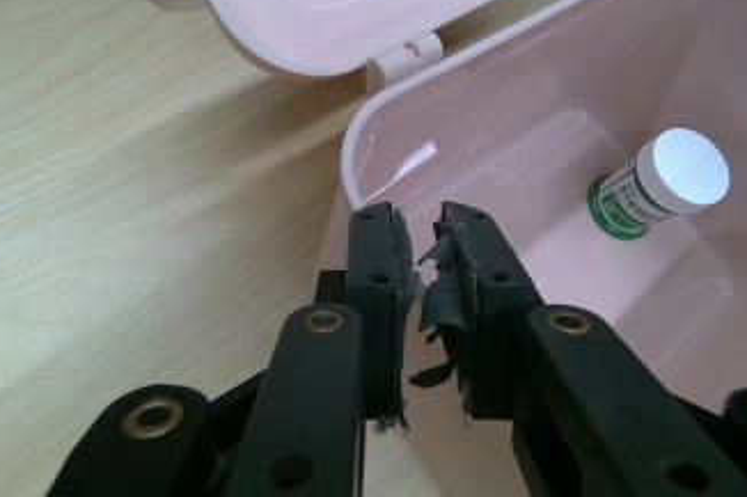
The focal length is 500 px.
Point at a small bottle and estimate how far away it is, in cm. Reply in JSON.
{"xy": [674, 182], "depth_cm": 22.7}
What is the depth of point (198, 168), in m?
0.242
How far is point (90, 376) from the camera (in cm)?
20.1
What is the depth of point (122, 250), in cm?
22.1
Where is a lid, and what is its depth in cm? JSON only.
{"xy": [383, 3], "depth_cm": 16.6}
